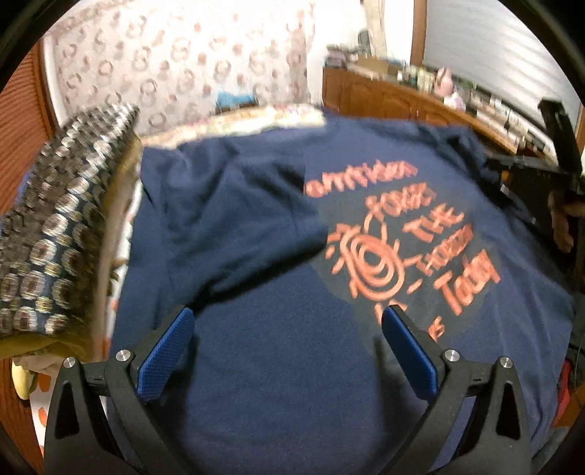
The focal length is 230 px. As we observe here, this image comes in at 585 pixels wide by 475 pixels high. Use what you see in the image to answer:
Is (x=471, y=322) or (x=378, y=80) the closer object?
(x=471, y=322)

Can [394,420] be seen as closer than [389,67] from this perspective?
Yes

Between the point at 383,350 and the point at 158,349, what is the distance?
4.58 inches

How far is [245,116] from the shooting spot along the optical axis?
1124 mm

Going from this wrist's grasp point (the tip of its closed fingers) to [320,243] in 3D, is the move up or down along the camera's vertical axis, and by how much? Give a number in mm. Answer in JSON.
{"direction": "up", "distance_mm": 37}

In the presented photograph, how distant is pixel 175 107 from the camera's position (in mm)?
1437

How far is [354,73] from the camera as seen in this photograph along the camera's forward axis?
1.428 meters

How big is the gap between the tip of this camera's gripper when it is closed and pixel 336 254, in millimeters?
54

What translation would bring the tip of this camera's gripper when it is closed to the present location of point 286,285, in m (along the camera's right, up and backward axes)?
(-0.001, 0.011, -0.012)

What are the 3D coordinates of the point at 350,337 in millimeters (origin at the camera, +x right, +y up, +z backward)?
(36, -52, -121)

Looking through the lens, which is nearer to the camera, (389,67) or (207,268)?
(207,268)

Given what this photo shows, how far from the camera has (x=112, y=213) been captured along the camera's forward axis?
0.154 m

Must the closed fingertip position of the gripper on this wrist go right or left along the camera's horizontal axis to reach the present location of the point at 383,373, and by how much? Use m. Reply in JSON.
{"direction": "right", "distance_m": 0.054}

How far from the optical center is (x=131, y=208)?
20.2 cm

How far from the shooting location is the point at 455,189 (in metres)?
0.222

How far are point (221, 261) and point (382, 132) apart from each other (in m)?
0.320

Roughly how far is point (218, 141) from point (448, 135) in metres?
0.363

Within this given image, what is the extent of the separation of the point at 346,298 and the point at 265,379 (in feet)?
0.226

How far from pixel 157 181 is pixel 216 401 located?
0.209m

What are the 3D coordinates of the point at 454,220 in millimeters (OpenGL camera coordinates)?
(170, 27, -185)

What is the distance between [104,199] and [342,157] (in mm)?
251

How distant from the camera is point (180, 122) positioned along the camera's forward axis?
5.086 ft

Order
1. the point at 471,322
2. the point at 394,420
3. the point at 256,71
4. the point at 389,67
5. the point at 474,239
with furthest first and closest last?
the point at 256,71 > the point at 389,67 > the point at 474,239 > the point at 471,322 > the point at 394,420

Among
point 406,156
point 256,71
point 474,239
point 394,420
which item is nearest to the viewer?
point 394,420

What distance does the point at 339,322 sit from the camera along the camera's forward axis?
0.127 meters

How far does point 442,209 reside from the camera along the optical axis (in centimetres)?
19.5

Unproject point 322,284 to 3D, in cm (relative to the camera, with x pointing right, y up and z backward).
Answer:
(2.2, -2.4, -14.4)
